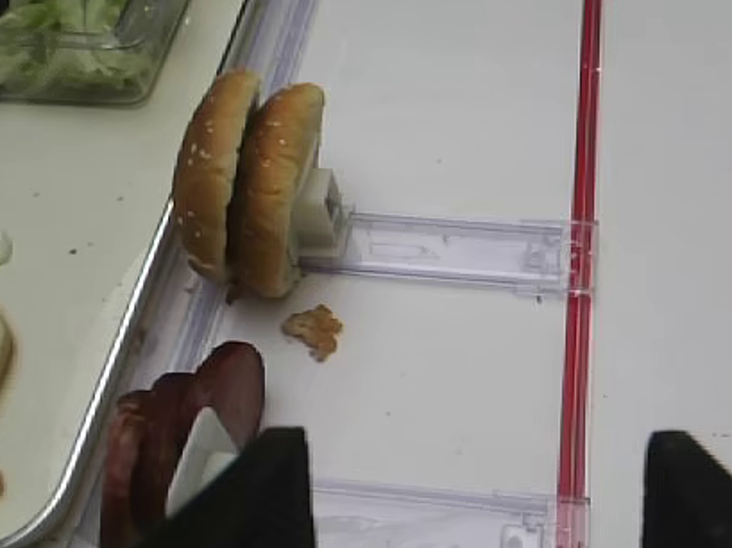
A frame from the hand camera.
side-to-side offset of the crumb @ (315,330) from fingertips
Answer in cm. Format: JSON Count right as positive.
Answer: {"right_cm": -6.7}
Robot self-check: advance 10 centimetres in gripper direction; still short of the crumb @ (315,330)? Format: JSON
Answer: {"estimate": true}
